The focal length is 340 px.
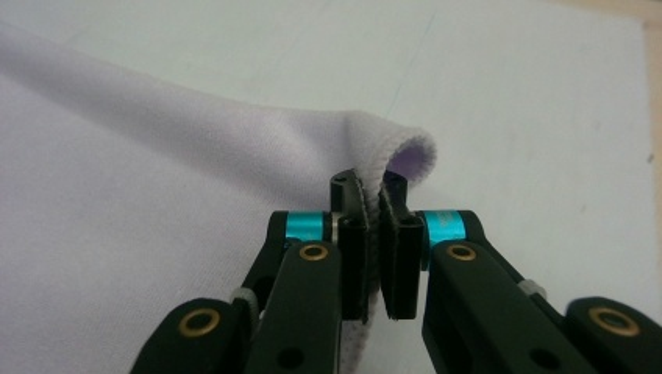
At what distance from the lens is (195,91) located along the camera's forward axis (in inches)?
6.66

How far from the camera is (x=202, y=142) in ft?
0.499

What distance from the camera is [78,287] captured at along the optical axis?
128 millimetres

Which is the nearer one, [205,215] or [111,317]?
[111,317]

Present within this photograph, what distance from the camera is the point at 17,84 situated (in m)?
0.191

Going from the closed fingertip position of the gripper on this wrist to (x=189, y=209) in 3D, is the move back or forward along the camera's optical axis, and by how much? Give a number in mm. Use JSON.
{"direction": "forward", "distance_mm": 33}

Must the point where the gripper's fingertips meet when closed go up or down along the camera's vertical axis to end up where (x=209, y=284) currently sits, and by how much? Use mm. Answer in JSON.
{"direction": "down", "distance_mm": 31}

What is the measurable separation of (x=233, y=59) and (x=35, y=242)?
133 mm

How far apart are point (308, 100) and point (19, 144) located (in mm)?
145

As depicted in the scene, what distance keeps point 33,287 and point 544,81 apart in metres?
0.259

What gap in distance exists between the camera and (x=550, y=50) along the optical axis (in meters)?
0.204

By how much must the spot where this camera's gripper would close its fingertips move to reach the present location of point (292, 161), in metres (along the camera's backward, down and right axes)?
(-0.018, -0.016, -0.023)

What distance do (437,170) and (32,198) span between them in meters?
0.182

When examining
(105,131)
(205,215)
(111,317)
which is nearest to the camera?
(111,317)

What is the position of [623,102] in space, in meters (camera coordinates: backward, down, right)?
(-0.180, -0.045, 0.156)

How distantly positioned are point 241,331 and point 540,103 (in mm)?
189

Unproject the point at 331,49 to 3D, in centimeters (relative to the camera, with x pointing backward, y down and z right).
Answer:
(-20.5, -8.3, 0.1)

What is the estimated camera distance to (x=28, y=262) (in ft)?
0.437

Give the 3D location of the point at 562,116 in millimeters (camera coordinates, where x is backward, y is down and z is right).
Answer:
(-174, -36, 120)

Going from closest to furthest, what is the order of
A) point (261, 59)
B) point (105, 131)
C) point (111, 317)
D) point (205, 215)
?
point (111, 317) < point (205, 215) < point (105, 131) < point (261, 59)

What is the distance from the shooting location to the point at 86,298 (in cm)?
12.5

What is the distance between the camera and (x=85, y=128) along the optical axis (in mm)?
172

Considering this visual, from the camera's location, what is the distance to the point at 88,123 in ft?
0.570

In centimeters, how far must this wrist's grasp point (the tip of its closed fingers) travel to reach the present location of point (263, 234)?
4.7

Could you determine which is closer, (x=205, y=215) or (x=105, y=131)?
(x=205, y=215)

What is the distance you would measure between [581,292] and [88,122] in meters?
0.236

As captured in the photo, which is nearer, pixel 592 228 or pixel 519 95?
pixel 592 228
